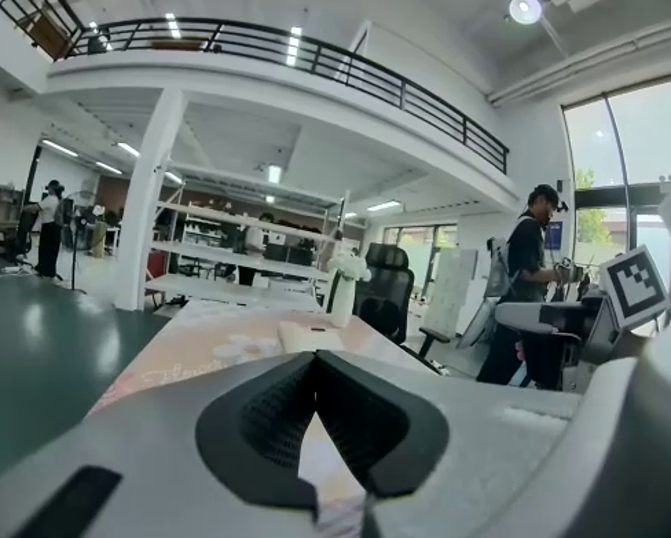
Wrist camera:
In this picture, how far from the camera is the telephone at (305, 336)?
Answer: Approximately 0.47 meters.
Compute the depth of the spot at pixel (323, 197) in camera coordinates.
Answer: Approximately 2.11 meters.
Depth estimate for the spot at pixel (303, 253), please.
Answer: Approximately 2.91 meters.
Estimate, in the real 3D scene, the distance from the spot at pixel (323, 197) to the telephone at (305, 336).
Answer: Approximately 1.88 meters.
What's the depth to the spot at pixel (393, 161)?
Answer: Approximately 2.98 meters.
